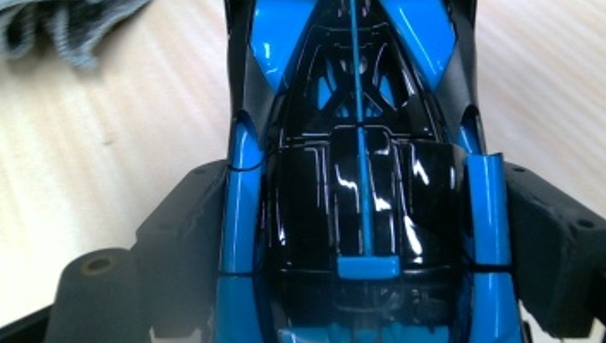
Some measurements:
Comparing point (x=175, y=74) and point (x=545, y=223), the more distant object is point (x=175, y=74).
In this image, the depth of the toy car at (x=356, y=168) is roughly 7.5 cm.
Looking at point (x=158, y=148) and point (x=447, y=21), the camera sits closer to point (x=447, y=21).
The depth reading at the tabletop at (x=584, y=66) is 14.2 cm.
